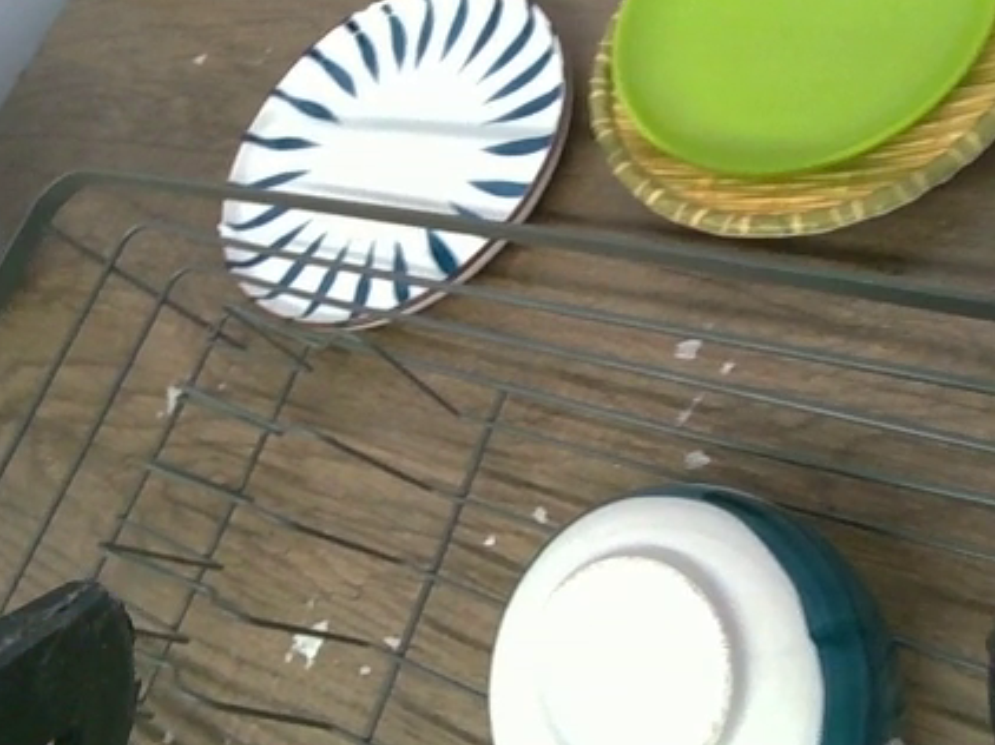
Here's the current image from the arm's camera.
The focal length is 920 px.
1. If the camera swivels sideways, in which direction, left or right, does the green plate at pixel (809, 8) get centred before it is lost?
right
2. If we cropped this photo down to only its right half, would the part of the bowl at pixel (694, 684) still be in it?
yes
